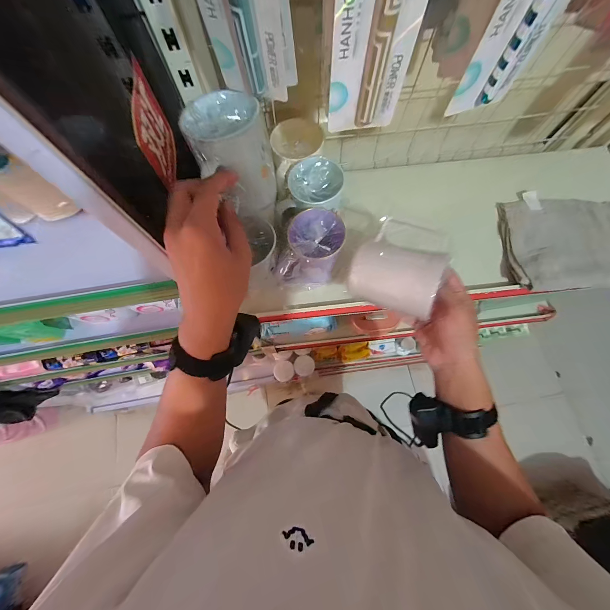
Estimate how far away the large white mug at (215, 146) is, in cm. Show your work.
Opposite edges: (222, 90), (270, 223)
True span ~ 16.8 cm
Apparent span = sqrt((270 - 222)**2 + (223 - 90)**2) = 141 px
Focal length ~ 270 px
Distance = focal length * true span / apparent span = 270 * 16.8 / 141 = 32.2 cm
